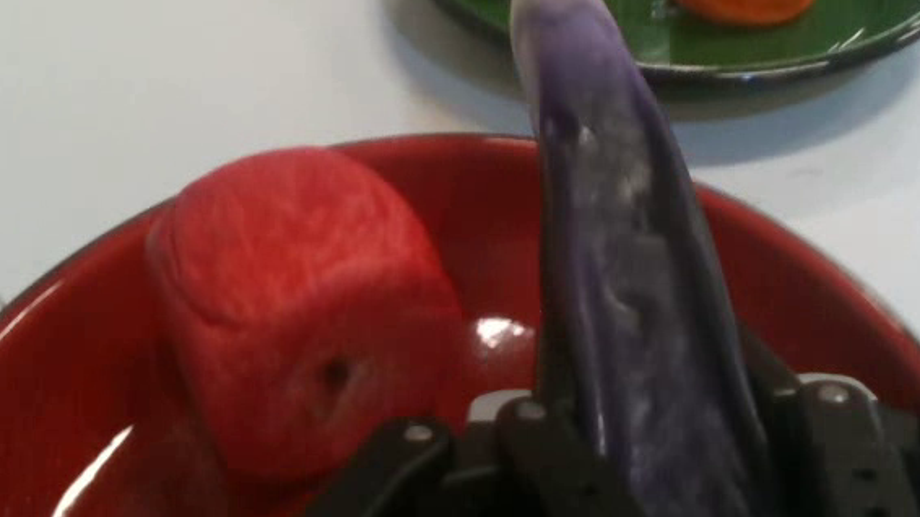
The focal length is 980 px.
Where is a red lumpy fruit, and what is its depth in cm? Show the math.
Location: (316, 314)
Edges: (180, 362), (433, 247)
Size in the image = √((433 − 180)² + (362 − 247)²) = 278 px
Physical size ≈ 6.2 cm
Distance = focal length × physical size / size in the image = 980 × 6.2 / 278 = 21.9 cm
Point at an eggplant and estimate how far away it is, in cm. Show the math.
Location: (641, 309)
Edges: (541, 258), (700, 213)
Size in the image = √((700 − 541)² + (258 − 213)²) = 165 px
Physical size ≈ 2.9 cm
Distance = focal length × physical size / size in the image = 980 × 2.9 / 165 = 17.2 cm
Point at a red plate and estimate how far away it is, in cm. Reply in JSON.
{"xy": [83, 480], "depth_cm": 24.3}
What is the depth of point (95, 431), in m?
0.25
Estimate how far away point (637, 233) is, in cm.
17.1
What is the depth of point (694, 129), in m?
0.35
